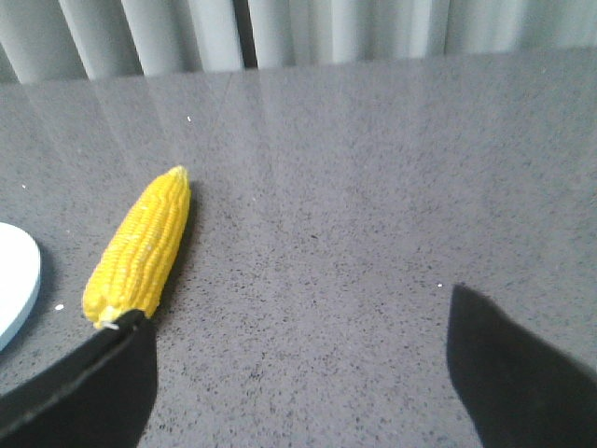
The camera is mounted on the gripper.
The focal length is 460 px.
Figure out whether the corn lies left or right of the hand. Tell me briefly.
For the corn, it's left.
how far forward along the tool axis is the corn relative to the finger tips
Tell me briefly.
18.4 cm along the approach axis.
